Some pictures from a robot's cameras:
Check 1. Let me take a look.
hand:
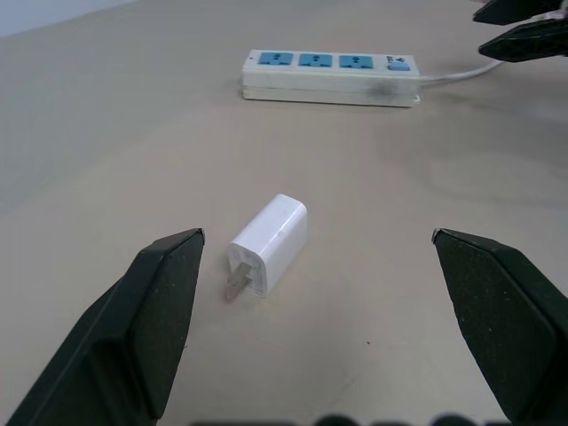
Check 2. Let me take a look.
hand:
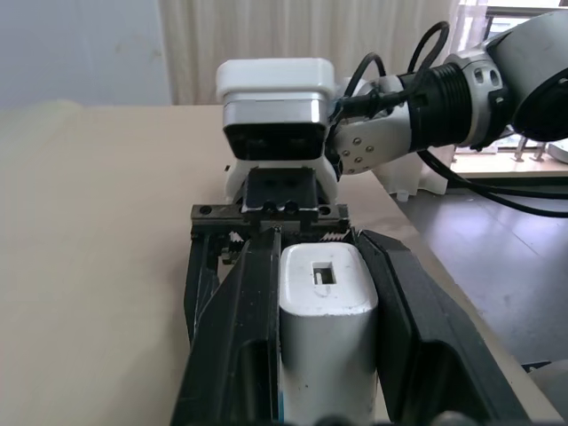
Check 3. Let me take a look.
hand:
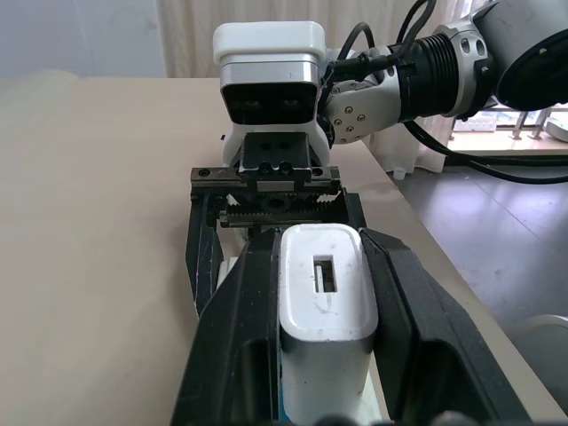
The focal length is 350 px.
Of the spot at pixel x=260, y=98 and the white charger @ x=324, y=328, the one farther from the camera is the spot at pixel x=260, y=98.
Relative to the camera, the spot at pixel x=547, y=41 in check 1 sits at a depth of 27.8 cm.
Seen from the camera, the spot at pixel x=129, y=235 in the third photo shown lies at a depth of 22.7 cm.
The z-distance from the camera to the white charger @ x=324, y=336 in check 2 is 7.2 cm.
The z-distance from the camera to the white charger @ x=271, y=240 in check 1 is 18.1 cm.
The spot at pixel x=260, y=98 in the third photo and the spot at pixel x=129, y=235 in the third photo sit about 13.3 cm from each other.
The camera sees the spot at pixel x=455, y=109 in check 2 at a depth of 23.9 cm.
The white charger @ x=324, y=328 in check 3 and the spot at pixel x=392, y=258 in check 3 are 2.1 cm apart.
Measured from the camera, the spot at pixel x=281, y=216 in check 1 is 19.3 cm away.
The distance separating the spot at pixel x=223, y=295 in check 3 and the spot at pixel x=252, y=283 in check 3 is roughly 0.7 cm.
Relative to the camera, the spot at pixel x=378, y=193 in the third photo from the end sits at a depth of 25.1 cm.
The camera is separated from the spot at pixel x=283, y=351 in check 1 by 16.6 cm.
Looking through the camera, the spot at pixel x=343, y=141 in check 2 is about 24.7 cm away.
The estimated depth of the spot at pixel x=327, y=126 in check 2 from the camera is 14.7 cm.
